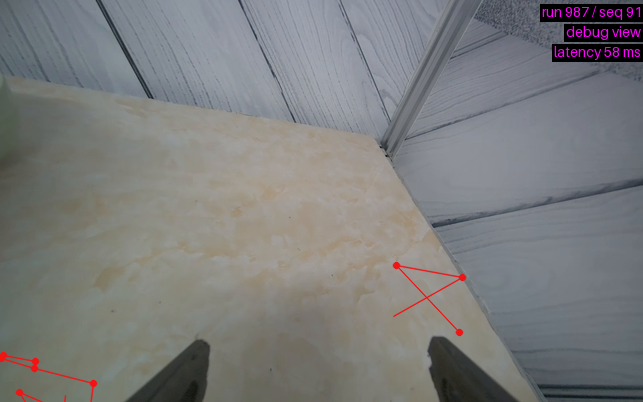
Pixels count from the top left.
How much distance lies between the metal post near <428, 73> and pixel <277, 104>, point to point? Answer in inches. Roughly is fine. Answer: around 10 inches
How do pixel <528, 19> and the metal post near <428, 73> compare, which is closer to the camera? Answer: pixel <528, 19>
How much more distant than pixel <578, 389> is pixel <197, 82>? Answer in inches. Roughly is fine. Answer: around 4 inches
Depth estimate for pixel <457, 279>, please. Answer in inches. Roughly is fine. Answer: around 11 inches
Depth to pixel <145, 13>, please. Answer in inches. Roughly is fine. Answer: around 11 inches
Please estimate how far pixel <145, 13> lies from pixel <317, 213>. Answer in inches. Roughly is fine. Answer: around 12 inches
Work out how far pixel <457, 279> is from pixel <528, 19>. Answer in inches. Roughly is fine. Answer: around 13 inches
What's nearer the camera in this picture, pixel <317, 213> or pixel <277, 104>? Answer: pixel <317, 213>
